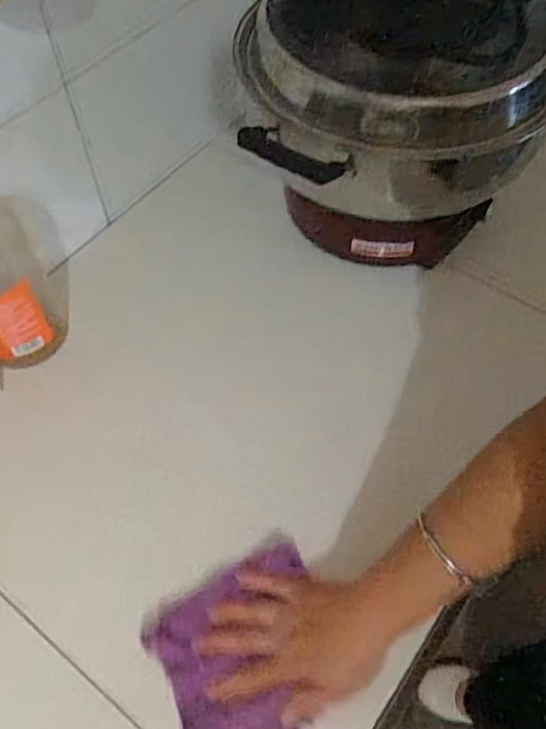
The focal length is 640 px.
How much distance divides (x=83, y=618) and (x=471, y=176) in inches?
26.72

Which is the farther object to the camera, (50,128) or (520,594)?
(50,128)

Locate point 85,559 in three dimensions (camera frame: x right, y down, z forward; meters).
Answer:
(-0.246, 0.255, 0.838)

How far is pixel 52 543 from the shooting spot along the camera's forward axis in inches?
32.30

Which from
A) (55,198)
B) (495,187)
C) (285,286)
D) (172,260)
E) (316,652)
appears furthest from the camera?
(285,286)

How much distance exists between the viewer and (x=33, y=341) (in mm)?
684

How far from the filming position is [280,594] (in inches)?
22.23

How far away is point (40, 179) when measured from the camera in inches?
28.35

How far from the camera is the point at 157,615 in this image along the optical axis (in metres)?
0.56

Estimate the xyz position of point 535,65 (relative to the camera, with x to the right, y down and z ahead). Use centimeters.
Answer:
(23.4, -26.7, 56.4)

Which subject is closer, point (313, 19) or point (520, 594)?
point (520, 594)

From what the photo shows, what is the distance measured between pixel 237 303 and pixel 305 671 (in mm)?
586

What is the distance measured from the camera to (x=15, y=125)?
66.5 centimetres

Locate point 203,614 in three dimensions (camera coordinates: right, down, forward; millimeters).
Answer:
(-61, 219, 562)

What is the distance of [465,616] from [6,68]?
0.64 meters

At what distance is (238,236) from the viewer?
3.161ft

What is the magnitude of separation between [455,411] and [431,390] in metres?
0.05

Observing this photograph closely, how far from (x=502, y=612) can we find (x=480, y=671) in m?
0.05

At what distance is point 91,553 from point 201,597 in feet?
1.08

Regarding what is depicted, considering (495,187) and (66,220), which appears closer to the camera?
(495,187)

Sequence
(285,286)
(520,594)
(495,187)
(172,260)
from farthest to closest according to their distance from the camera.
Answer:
(285,286) > (172,260) > (495,187) > (520,594)

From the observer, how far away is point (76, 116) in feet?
2.38

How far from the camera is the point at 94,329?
0.86m
